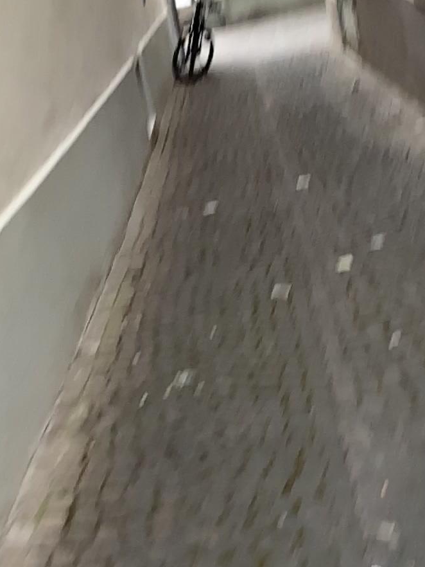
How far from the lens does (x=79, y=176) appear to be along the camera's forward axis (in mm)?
4635

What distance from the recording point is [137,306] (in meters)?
4.59

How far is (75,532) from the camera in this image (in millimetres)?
2860

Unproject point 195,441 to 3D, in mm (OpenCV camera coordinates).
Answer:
(-54, 492, 3292)

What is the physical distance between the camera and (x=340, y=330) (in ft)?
13.1

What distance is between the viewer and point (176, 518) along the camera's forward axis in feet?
9.44

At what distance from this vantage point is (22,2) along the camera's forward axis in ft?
14.0

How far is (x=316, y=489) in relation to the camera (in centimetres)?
293

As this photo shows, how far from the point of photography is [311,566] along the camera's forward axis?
2.60 meters

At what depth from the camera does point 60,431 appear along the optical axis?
3463 millimetres
